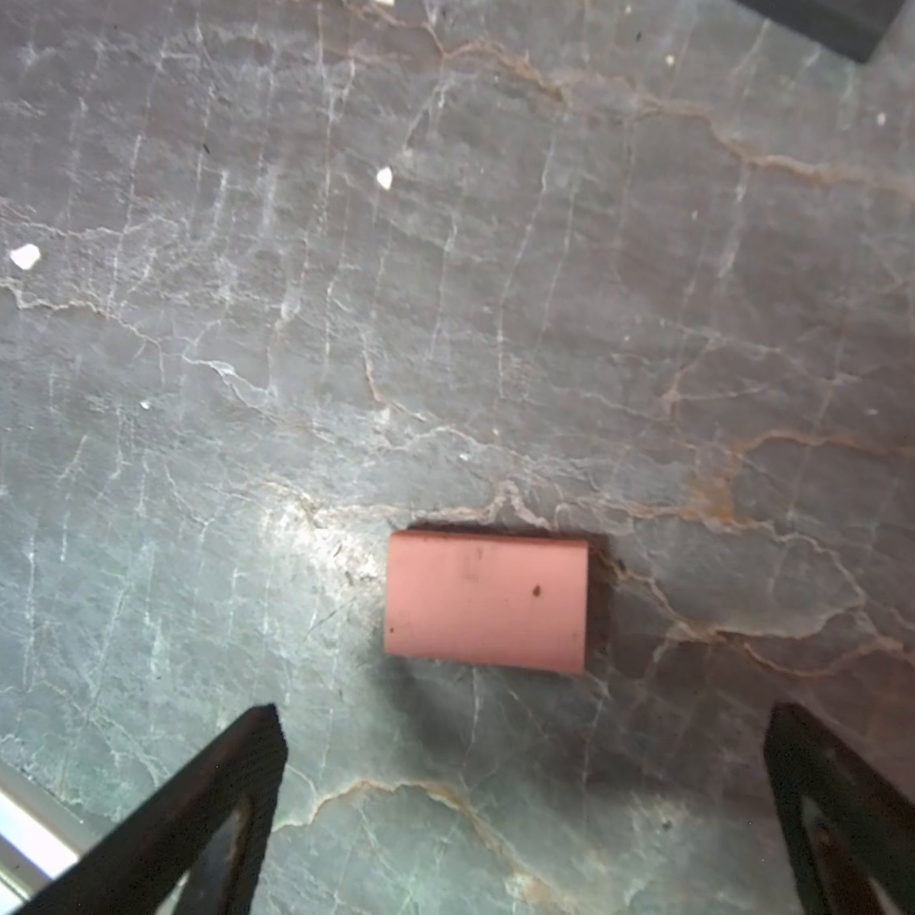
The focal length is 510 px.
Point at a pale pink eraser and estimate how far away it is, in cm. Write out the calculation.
Pixel: (483, 598)
Opposite edges: (386, 595), (586, 607)
Size in the image = √((586 - 386)² + (607 - 595)²) = 200 px
Physical size ≈ 4.3 cm
Distance = focal length · physical size / size in the image = 510 · 4.3 / 200 = 11.0 cm
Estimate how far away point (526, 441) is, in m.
0.119
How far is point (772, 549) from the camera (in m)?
0.112
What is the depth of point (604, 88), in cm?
11.9
